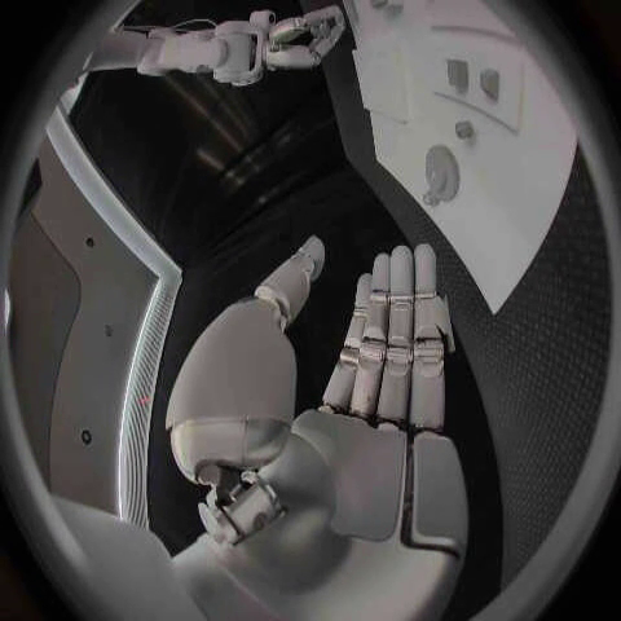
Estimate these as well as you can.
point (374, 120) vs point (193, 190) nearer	point (374, 120)
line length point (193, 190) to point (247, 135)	21.5 inches
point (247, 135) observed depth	34.3 inches
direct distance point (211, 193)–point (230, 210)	7.7 inches
